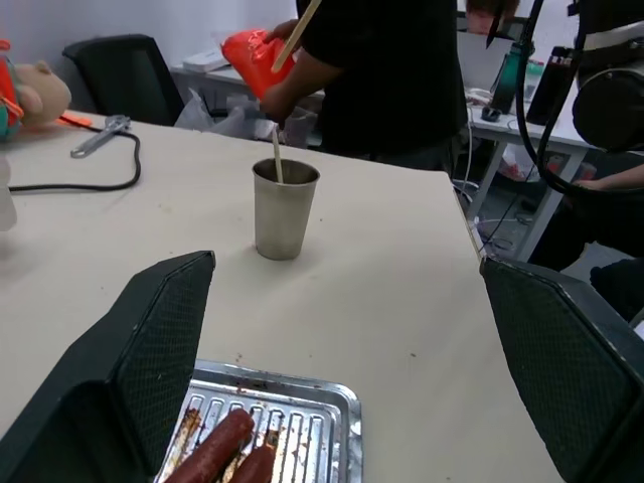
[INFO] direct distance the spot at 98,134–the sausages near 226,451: 56.9 cm
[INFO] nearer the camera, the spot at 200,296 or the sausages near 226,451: The spot at 200,296
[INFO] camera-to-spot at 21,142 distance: 55.8 cm
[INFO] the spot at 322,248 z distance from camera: 41.2 cm
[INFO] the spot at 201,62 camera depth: 120.9 cm
